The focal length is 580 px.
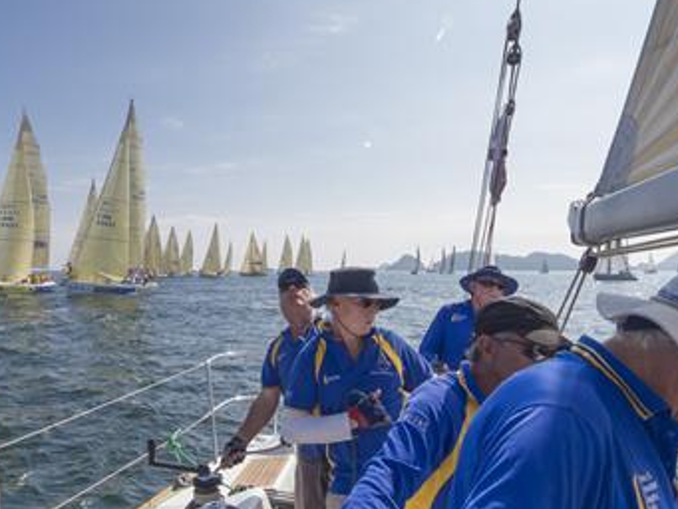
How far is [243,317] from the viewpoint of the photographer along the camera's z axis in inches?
1231

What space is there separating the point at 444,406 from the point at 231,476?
3.17 metres

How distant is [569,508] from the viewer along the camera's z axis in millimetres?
953

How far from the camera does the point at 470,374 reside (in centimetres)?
200

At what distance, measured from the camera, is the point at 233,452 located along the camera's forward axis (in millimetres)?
3124

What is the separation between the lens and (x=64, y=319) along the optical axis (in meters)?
27.1

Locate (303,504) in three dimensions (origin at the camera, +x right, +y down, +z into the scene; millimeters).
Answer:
(-184, 1347, 3392)

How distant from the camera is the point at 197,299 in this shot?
4259cm

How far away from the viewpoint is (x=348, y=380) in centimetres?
316

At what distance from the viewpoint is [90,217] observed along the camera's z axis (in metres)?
40.7

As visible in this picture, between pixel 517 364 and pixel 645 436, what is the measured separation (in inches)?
33.1

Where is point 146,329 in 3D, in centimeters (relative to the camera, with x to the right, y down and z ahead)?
(-782, 284, 2454)

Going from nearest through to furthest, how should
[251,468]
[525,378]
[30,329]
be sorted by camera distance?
[525,378]
[251,468]
[30,329]

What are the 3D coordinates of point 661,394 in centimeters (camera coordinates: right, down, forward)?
(64, 27, 115)

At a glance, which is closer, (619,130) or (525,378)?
(525,378)

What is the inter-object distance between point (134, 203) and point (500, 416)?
140ft

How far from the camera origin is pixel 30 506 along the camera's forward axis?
6920 millimetres

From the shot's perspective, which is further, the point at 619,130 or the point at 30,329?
the point at 30,329

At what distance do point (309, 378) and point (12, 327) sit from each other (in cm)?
2401

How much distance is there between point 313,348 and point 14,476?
6408mm

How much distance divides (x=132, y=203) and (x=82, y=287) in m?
6.56

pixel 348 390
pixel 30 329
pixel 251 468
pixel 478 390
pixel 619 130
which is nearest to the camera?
pixel 478 390

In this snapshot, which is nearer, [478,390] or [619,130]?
[478,390]
